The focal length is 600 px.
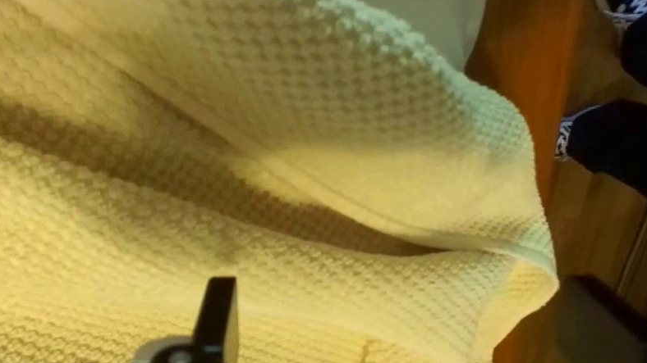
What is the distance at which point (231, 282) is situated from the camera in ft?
0.485

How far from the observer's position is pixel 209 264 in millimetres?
184

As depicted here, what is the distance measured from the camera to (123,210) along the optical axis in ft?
0.565

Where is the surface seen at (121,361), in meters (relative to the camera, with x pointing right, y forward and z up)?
(-0.066, 0.191, -0.059)

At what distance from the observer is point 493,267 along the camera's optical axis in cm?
23.4

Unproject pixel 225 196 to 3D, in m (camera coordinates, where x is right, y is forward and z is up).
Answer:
(-0.032, 0.191, -0.005)

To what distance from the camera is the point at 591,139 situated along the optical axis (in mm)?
1332

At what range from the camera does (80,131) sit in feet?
0.550

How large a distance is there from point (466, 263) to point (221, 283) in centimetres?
11.4

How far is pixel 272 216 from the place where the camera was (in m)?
0.201

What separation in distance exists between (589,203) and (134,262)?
169.4 cm

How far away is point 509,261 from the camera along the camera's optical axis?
0.238m

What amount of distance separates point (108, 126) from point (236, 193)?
0.045 metres

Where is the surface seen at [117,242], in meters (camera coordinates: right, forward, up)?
(-0.060, 0.171, -0.018)

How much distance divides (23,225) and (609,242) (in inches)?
73.88

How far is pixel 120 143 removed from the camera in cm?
17.3
